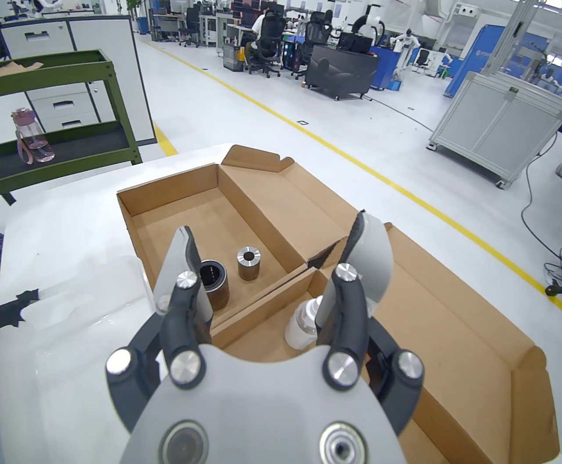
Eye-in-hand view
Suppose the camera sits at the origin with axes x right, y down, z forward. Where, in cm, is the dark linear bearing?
[-7.6, 8.1, 28.8]
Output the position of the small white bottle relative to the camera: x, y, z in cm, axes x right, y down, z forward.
[3.8, 11.7, 24.2]
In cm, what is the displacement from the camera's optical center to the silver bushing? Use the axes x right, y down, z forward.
[-3.4, 6.1, 33.7]
